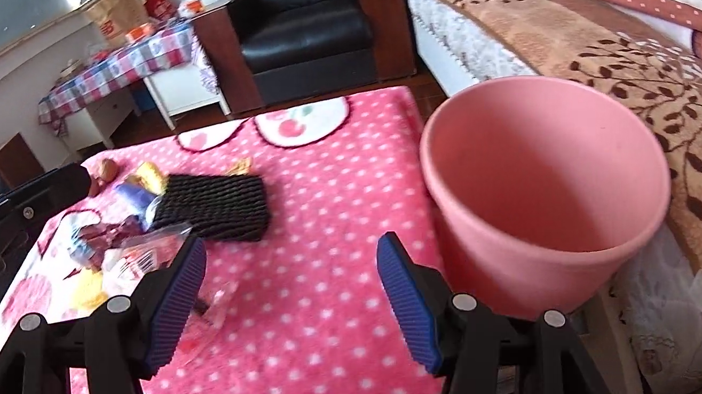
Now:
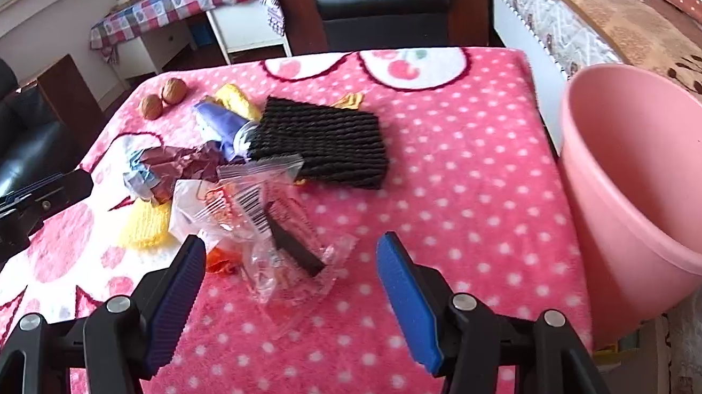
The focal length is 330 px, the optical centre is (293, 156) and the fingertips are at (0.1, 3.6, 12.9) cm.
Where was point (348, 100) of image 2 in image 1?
[239, 166]
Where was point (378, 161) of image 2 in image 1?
[258, 217]
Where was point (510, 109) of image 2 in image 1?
[381, 150]
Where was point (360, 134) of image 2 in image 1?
[244, 196]
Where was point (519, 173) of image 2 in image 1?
[382, 208]
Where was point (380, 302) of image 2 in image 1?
[261, 330]
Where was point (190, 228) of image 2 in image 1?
[116, 287]
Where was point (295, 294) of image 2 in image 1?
[191, 331]
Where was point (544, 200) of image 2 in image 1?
[404, 229]
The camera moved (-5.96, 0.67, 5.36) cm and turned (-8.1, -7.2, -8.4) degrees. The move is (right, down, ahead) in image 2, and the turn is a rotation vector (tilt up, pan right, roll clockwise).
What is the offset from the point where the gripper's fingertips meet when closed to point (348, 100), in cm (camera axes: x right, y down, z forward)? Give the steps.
Match in image 1: (239, 166)
Lens distortion: small
Without the rotation = (239, 166) rotated by (8.1, 7.2, 8.4) degrees = (283, 115)
Shift in x = 283 - 348 = -65 px
Pixels from centre = 283 - 293 = -10 px
Depth = (focal length * move right - pixels from centre * move ahead) / shift = (330 * (-5.96) - (-10) * 5.36) / (-65) = (-1966.8 - (-53.6)) / (-65) = -1913.2 / (-65) = 29.4 cm
Right of the camera = (x - centre x) * depth / focal length = (348 - 293) * 29.4 / 330 = 4.9 cm
Down from the camera = (y - centre y) * depth / focal length = (100 - 156) * 29.4 / 330 = -5.0 cm
From the fingertips = (right, down, depth) - fingertips = (4.9, -5.0, 29.4) - (0.1, 3.6, 12.9) = (4.8, -8.6, 16.5) cm
Is that point where the fingertips would close? no
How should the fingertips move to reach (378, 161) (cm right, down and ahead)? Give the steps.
Match in image 1: (258, 217)
Lens distortion: small
Without the rotation = (258, 217) rotated by (8.1, 7.2, 8.4) degrees = (295, 167)
Shift in x = 295 - 378 = -83 px
Pixels from centre = 295 - 293 = 2 px
Depth = (focal length * move right - pixels from centre * move ahead) / shift = (330 * (-5.96) - 2 * 5.36) / (-83) = (-1966.8 - 10.72) / (-83) = -1977.52 / (-83) = 23.8 cm
Right of the camera = (x - centre x) * depth / focal length = (378 - 293) * 23.8 / 330 = 6.1 cm
Down from the camera = (y - centre y) * depth / focal length = (161 - 156) * 23.8 / 330 = 0.4 cm
From the fingertips = (right, down, depth) - fingertips = (6.1, 0.4, 23.8) - (0.1, 3.6, 12.9) = (6.0, -3.2, 10.9) cm
Is that point where the fingertips would close? no
